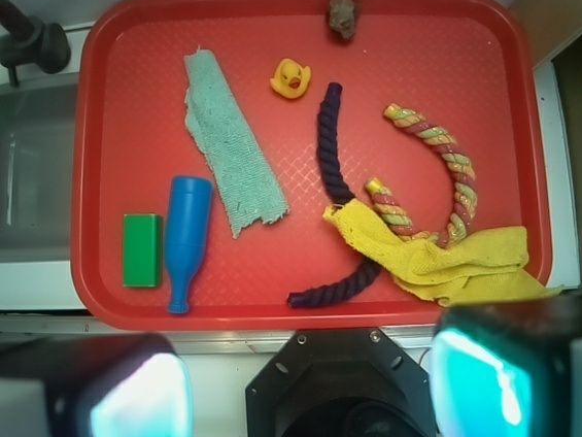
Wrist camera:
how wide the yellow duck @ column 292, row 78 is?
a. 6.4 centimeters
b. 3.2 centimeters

b. 3.2 centimeters

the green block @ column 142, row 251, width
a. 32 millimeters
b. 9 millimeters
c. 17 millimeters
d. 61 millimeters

a. 32 millimeters

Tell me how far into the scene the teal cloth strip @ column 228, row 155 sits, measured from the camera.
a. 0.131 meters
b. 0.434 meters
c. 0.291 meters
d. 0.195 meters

c. 0.291 meters

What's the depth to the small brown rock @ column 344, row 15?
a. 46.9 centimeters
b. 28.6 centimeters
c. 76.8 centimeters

b. 28.6 centimeters

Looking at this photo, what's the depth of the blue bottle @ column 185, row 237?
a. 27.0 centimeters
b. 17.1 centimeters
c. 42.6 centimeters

a. 27.0 centimeters

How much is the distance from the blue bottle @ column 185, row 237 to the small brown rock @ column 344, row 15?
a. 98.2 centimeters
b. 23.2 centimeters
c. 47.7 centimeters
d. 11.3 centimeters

b. 23.2 centimeters

